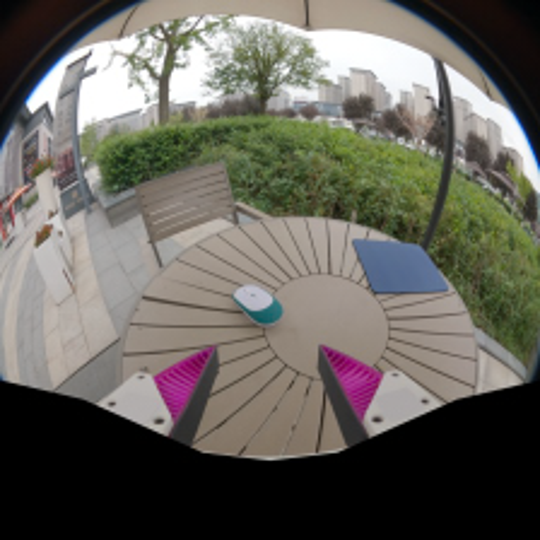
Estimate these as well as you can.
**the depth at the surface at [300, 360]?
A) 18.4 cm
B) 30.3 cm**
B) 30.3 cm

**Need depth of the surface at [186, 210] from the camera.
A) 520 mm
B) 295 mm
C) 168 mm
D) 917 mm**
D) 917 mm

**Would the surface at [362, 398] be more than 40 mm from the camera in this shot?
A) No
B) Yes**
B) Yes

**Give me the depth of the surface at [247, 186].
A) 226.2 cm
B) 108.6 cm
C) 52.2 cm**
A) 226.2 cm

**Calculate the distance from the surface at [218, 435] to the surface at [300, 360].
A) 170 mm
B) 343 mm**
A) 170 mm

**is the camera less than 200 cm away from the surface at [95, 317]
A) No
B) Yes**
B) Yes

